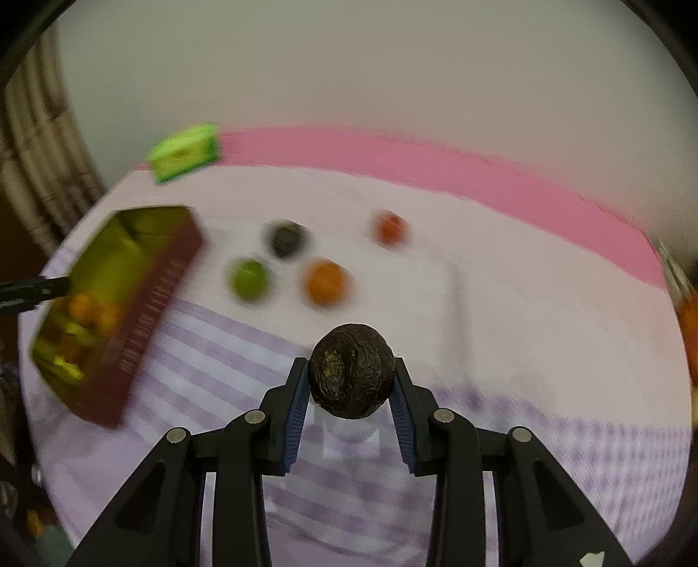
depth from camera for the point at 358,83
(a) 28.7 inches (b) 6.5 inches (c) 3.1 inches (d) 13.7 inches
d
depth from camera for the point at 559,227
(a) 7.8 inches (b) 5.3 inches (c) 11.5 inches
c
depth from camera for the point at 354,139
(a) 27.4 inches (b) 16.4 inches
b
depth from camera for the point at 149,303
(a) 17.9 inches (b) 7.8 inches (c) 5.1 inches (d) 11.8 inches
b
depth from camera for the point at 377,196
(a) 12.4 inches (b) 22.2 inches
a
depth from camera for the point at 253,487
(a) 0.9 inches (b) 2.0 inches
b
